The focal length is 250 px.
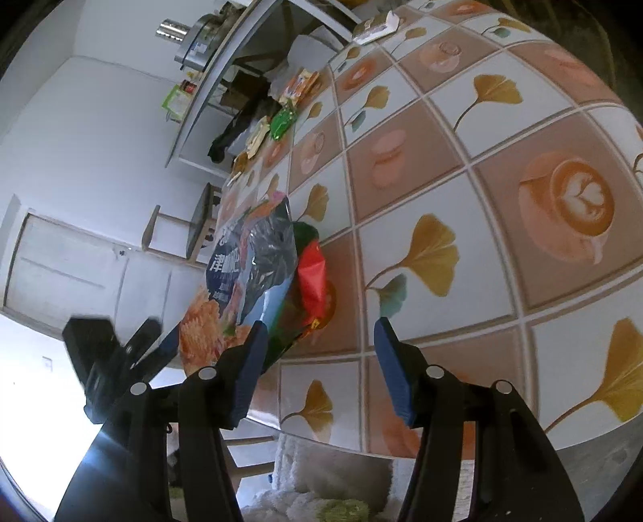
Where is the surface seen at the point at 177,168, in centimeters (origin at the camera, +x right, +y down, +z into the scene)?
(-119.1, -81.8, 172.5)

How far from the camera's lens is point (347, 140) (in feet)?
0.786

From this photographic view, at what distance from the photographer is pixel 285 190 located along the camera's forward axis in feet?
1.044

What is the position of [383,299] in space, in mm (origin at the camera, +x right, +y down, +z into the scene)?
(42, 22, 155)

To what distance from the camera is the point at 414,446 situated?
10.4 centimetres

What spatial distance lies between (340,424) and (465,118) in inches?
9.30

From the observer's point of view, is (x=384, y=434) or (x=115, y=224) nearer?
(x=384, y=434)

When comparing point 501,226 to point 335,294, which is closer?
point 501,226

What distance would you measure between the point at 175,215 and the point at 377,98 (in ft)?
6.124

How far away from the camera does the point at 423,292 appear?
0.134 meters

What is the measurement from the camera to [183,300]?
178.2 centimetres

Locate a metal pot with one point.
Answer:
[193, 36]

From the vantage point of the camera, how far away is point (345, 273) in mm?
190

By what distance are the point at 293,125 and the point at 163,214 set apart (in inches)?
64.76

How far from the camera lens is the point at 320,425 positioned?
0.160 metres

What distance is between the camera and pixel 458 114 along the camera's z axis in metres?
0.138

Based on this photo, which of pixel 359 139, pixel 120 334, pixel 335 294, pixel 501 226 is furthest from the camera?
pixel 120 334

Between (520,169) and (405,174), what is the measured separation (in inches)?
3.44
